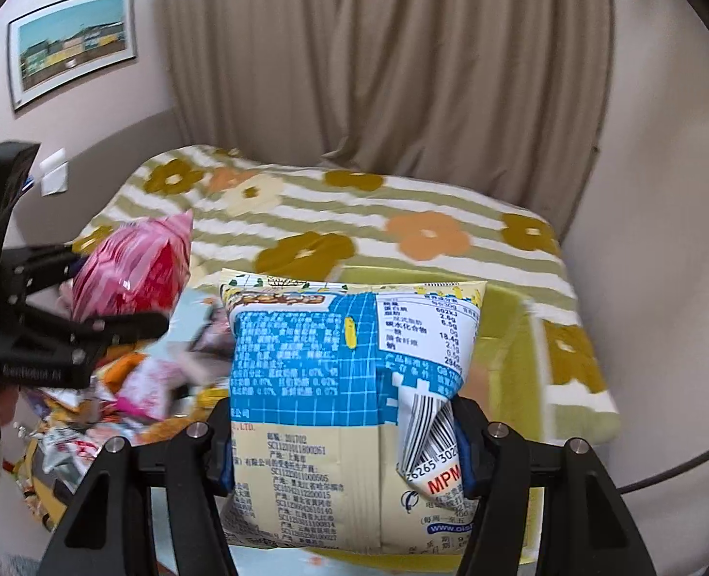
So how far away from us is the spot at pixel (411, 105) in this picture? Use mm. around 1103 mm
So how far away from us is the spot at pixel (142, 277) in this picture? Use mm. around 131 mm
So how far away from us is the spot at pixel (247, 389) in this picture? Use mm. around 77 mm
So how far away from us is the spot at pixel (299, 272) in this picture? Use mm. around 817 mm
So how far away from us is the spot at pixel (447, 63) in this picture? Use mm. around 907 mm
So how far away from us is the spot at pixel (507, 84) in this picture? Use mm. around 889 mm
